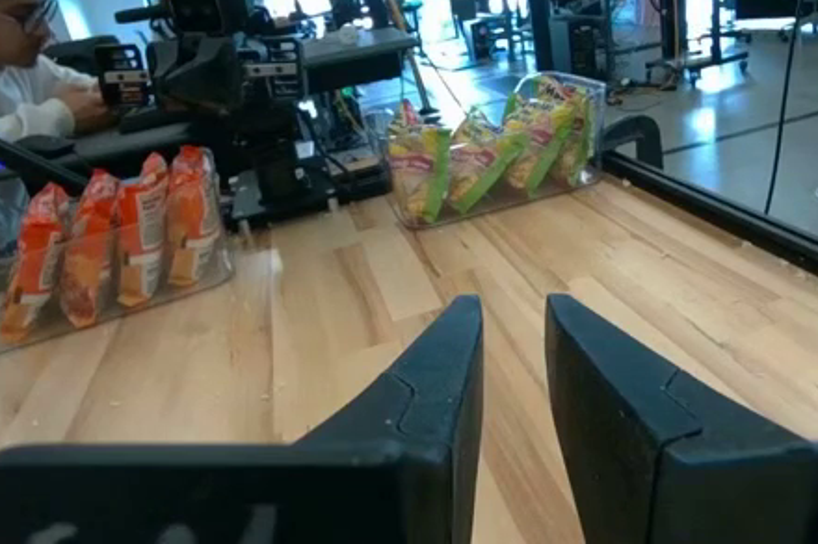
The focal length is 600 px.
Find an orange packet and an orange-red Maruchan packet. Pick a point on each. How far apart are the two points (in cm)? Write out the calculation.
Orange packet: pixel (142, 192), depth ≈ 55.5 cm
Orange-red Maruchan packet: pixel (43, 225), depth ≈ 53.0 cm
Gap across the image ≈ 8.1 cm
Depth gap = 55.5 - 53.0 = 2.5 cm
Distance = √(gap across the image² + depth gap²) = √(8.1² + 2.5²) = 8.5 cm
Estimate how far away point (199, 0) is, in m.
0.533
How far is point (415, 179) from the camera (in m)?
0.630
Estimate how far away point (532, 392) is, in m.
0.370
